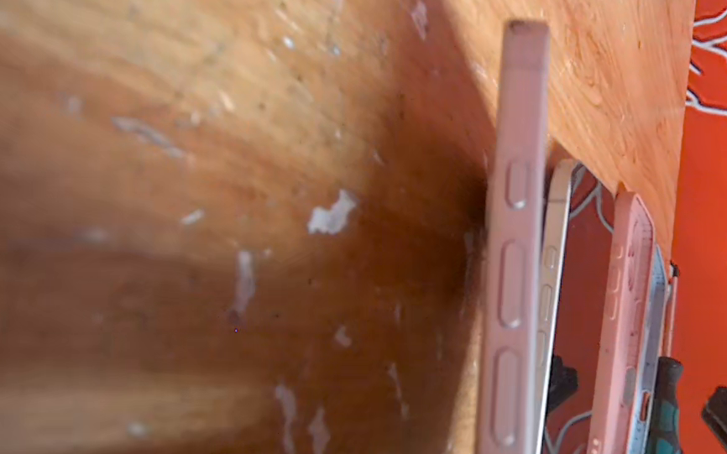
(1) Estimate the camera's range to the phone seen at (512, 291). I need it in cm.
Solution: Depth: 7.9 cm.
(2) depth from camera for the spot at pixel (366, 342)
I need it in cm.
Solution: Its depth is about 10.8 cm.
(3) Give the depth of the spot at pixel (260, 70) relative to the camera. I need it in cm.
Solution: About 8.5 cm.
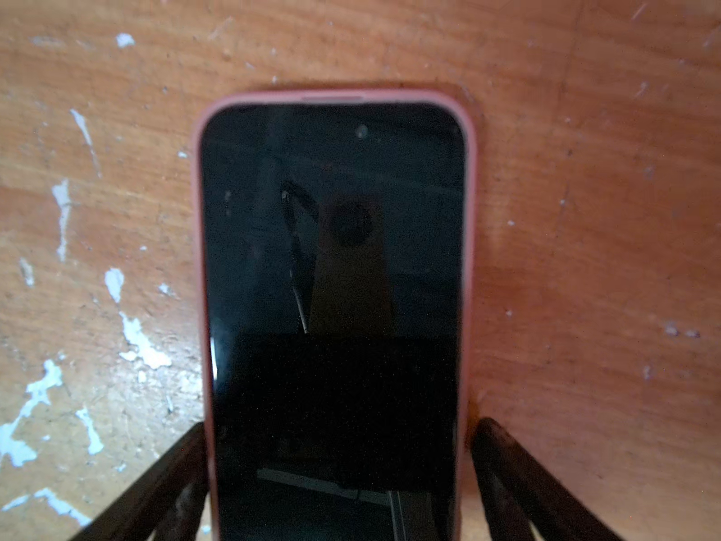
(4) Estimate the camera's range to the pink phone case seen at (470, 234). I need it in cm.
Solution: Depth: 8.5 cm.
(5) depth from camera for the spot at pixel (704, 277)
I need it in cm.
Solution: Its depth is about 9.8 cm.
(6) Give the depth of the spot at pixel (393, 486) relative to the camera. I need it in cm.
Solution: About 9.3 cm.
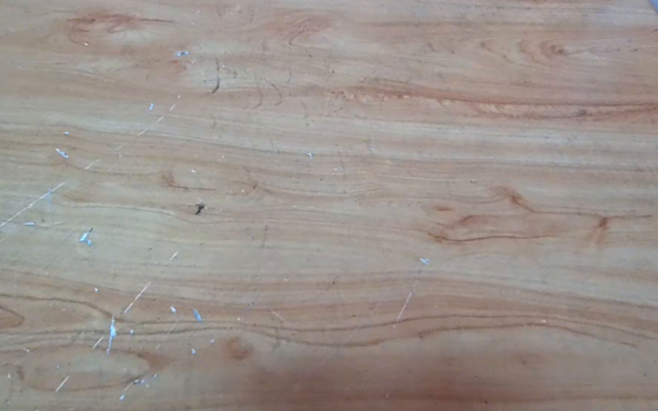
(7) Estimate the camera's range to the spot at pixel (137, 404). I need it in cm.
Solution: Depth: 16.7 cm.
(8) depth from camera for the spot at pixel (308, 170)
I need it in cm.
Solution: Its depth is about 23.3 cm.
(9) Give the depth of the spot at pixel (100, 358) relative to the camera. I need it in cm.
Solution: About 17.5 cm.
